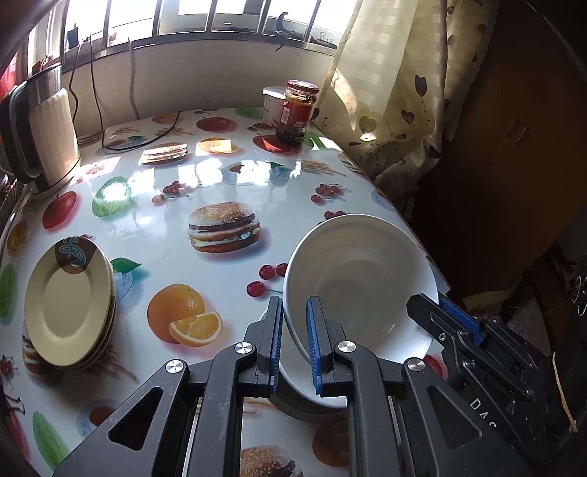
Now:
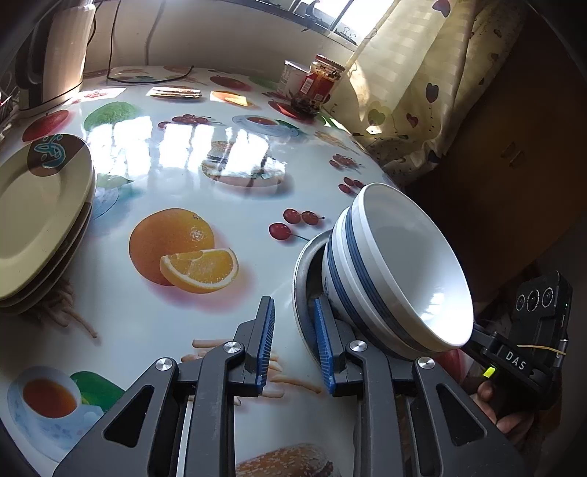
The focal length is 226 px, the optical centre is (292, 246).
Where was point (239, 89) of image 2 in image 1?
[224, 131]
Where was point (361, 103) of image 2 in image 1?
[350, 112]
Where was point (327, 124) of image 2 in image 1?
[314, 147]
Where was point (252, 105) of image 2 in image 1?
[237, 149]
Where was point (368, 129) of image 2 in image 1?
[362, 137]
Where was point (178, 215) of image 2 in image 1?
[177, 290]
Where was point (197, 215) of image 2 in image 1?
[191, 287]
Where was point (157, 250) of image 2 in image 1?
[166, 319]
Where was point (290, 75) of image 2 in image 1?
[270, 104]
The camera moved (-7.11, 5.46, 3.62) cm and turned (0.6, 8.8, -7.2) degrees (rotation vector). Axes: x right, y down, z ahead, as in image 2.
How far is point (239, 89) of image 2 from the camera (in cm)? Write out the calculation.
Same point in image 1: (224, 131)
Lens distortion: too large to triangulate
Depth by eye ~ 37.2 cm
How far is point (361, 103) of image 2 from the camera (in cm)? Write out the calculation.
Same point in image 1: (350, 112)
Lens distortion: too large to triangulate
Depth by eye ~ 51.6 cm
